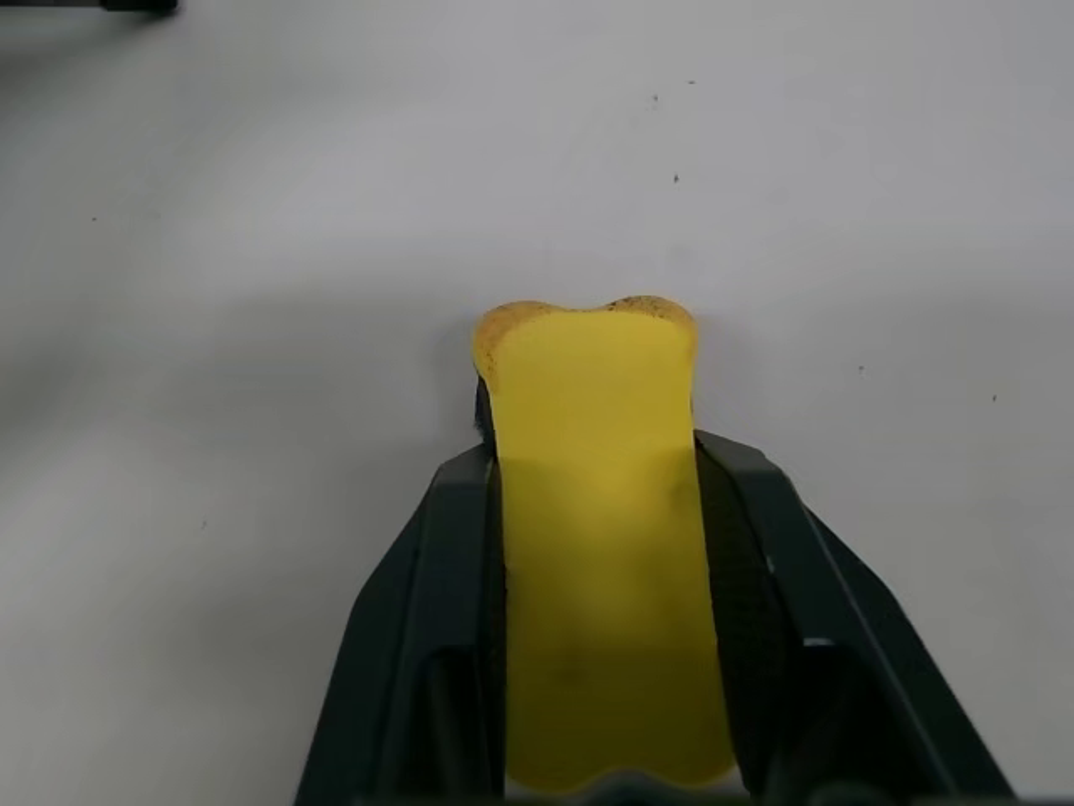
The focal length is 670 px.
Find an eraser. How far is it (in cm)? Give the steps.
Pixel: (596, 506)
Edge pixels: (586, 309), (621, 768)
Apparent span = sqrt((621 - 586)^2 + (768 - 309)^2) = 460 px
Actual span ≈ 6.1 cm
Distance from the camera = focal length * actual span / apparent span = 670 * 6.1 / 460 = 8.9 cm
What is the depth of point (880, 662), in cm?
6.1
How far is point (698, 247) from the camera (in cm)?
12.9
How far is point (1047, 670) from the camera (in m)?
0.10
